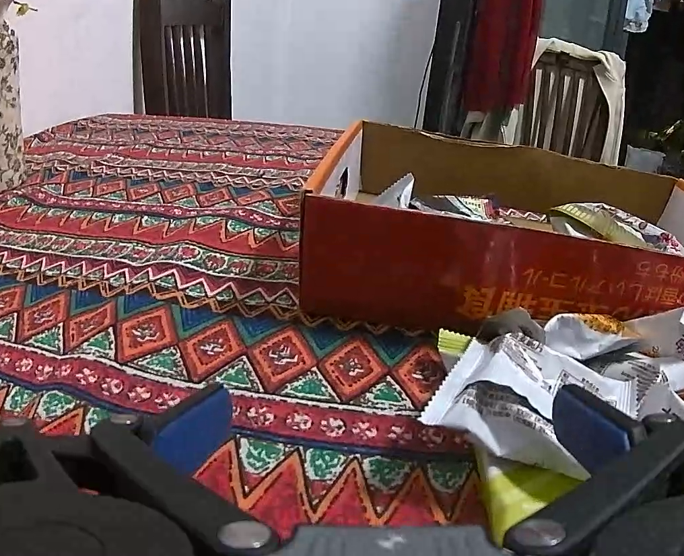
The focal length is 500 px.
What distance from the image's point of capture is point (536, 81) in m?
1.513

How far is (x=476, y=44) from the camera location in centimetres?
145.1

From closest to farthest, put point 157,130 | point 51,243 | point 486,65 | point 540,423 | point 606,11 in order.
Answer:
point 540,423, point 51,243, point 157,130, point 486,65, point 606,11

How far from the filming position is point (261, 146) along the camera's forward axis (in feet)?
1.978

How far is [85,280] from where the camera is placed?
0.289 metres

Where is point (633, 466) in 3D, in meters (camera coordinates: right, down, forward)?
(0.049, 0.033, 0.071)

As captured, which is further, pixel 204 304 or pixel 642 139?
pixel 642 139

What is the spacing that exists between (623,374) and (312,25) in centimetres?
189.5

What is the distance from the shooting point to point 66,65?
626 mm

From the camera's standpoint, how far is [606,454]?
9.7 cm

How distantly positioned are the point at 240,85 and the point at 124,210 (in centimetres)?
114.3

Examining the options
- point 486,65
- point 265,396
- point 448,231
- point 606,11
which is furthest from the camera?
point 606,11

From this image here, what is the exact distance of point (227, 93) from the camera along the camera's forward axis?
1.166 metres

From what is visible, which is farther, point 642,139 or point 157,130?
point 642,139

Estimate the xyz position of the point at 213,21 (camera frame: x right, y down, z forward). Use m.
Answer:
(-0.320, -0.604, 1.062)

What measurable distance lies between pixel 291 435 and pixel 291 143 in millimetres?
483

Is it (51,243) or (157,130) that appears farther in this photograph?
(157,130)

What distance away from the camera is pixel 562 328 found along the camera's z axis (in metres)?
0.213

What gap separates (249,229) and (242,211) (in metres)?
0.027

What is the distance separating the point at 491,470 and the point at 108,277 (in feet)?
0.810

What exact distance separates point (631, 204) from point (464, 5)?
4.631ft

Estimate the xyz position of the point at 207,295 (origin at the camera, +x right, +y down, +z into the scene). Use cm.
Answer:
(-8.0, 1.0, 29.0)

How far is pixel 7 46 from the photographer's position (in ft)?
1.178
